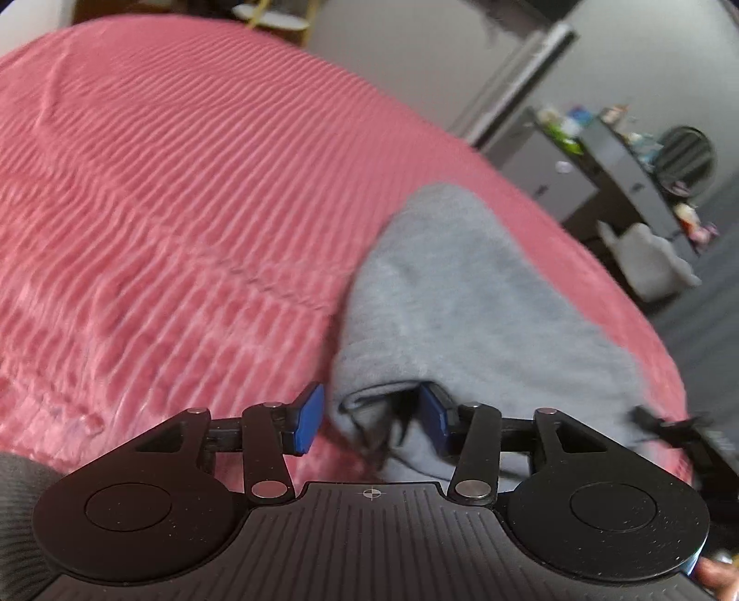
Q: Camera-to-pixel [381, 377] range, in cm?
A: ~14.3cm
Q: Checking: how far is pixel [378, 113] from my camera right now, in cm?
A: ~44.3cm
Q: So how far away from us is pixel [160, 133] in this picture, in cm?
A: ~24.2cm
